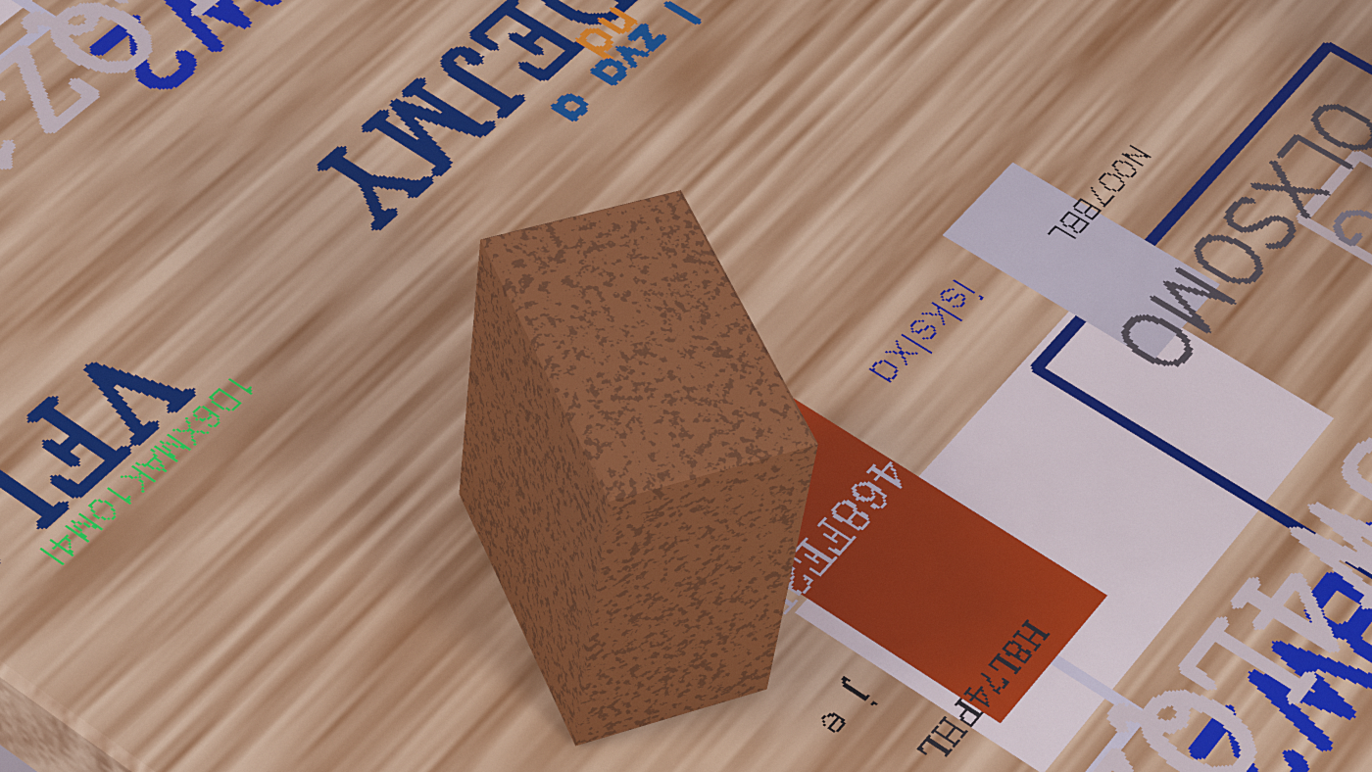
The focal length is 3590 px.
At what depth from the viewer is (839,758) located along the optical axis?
712mm

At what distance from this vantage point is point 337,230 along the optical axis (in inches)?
30.93

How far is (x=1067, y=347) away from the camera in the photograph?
30.92 inches

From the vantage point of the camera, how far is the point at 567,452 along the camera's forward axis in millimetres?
661

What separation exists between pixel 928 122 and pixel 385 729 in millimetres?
209

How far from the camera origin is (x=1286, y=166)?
2.712 feet

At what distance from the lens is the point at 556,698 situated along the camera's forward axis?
0.711 m

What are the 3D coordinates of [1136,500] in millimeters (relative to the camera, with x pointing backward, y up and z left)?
(-761, -24, -95)

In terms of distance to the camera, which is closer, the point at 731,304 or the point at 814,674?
the point at 731,304

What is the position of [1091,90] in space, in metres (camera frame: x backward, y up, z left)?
(-0.836, 0.069, -0.094)

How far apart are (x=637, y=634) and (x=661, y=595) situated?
1.2 centimetres

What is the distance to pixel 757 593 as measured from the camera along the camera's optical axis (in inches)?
27.15

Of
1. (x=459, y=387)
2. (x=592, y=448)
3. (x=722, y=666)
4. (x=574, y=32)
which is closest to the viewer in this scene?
(x=592, y=448)

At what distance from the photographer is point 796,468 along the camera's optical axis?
66.1cm

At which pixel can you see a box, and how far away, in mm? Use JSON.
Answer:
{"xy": [631, 464], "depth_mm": 649}

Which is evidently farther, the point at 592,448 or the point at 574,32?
the point at 574,32

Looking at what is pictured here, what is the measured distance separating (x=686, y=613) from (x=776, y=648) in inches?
1.86

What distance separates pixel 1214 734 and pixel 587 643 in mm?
135
